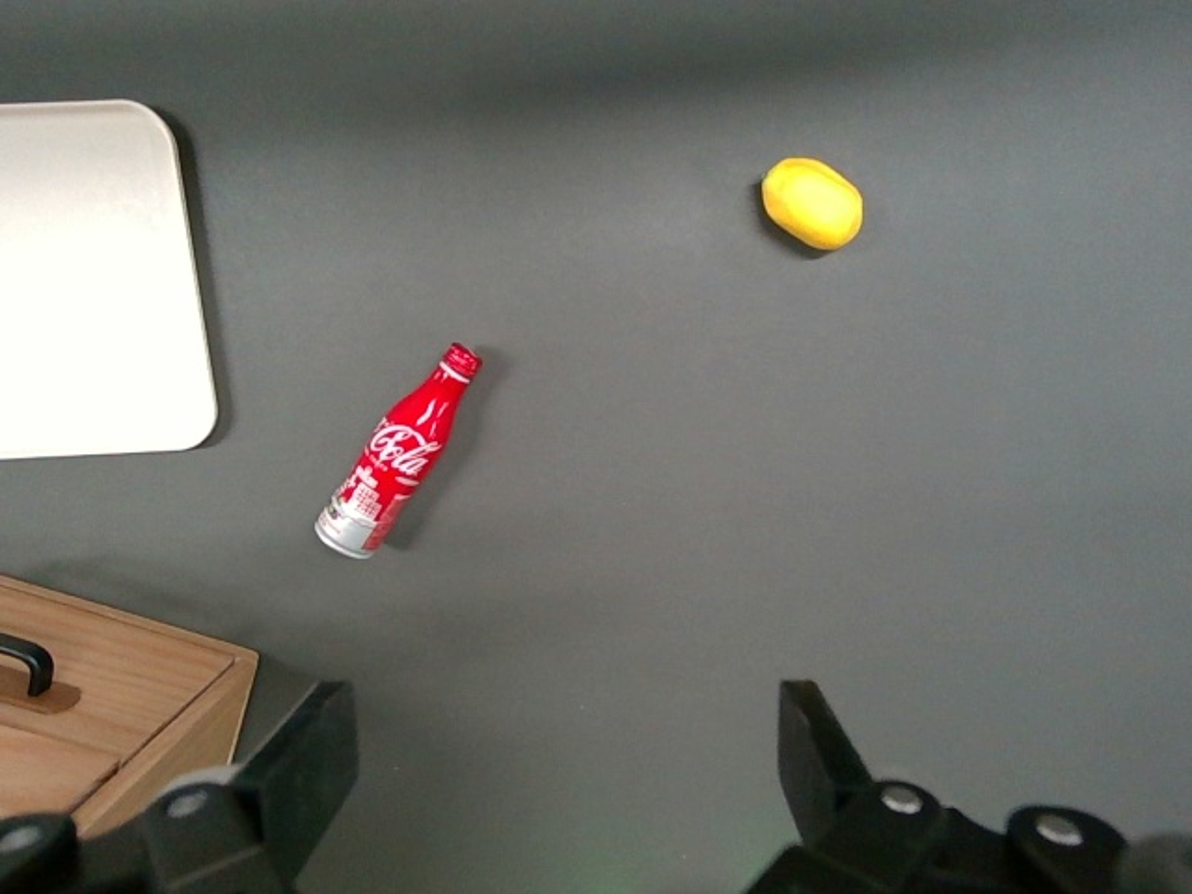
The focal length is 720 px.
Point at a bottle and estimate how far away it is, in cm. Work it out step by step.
Pixel: (406, 442)
Opposite edges: (335, 551), (468, 351)
Size in the image = sqrt((468 - 335)^2 + (551 - 351)^2) = 240 px
Actual size: about 18.8 cm
Depth = focal length * actual size / size in the image = 720 * 18.8 / 240 = 56.4 cm
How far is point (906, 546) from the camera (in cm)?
62.8
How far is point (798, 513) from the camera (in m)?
0.619
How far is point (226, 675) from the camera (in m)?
0.582
